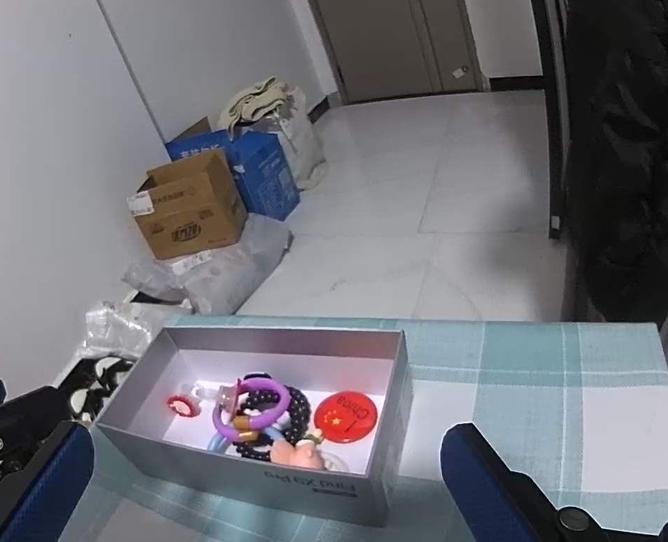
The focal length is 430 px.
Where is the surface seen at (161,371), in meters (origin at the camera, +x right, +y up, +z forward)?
(-0.128, -0.075, 0.300)

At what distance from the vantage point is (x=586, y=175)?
0.417 m

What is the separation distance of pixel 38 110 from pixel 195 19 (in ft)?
2.704

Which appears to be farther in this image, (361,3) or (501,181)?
(361,3)

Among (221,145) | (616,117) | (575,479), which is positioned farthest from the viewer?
(221,145)

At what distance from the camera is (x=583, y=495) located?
190 mm

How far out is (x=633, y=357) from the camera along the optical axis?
0.249 meters

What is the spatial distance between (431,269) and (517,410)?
84.8 centimetres

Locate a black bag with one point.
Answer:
[645, 111]

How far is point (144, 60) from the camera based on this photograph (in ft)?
3.959

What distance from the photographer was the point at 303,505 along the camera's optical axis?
21.5 centimetres

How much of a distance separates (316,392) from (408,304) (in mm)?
725

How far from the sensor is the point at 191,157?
117.2 centimetres

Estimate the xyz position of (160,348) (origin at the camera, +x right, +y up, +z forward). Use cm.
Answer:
(-12.9, -5.7, 30.2)

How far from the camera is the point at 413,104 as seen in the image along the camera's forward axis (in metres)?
2.248

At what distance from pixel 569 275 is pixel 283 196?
37.18 inches

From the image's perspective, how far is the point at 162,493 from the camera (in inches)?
10.02

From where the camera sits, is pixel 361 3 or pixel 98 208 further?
pixel 361 3
